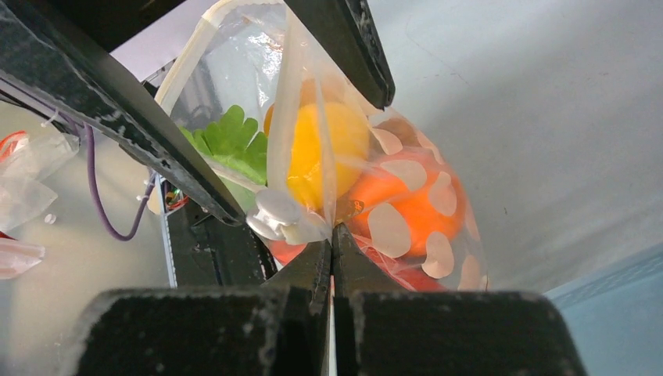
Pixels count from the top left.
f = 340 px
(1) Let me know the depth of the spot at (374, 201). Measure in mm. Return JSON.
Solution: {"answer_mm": 172}
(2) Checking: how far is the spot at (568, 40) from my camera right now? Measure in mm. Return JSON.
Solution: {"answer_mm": 391}
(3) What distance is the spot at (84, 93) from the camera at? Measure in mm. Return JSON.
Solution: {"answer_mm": 79}
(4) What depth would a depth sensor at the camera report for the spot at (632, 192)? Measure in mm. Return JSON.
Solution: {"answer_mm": 300}
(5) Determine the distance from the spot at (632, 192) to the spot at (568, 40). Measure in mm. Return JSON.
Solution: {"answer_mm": 200}
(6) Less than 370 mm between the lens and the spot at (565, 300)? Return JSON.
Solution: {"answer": true}
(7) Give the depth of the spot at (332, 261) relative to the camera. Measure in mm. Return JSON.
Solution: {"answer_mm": 104}
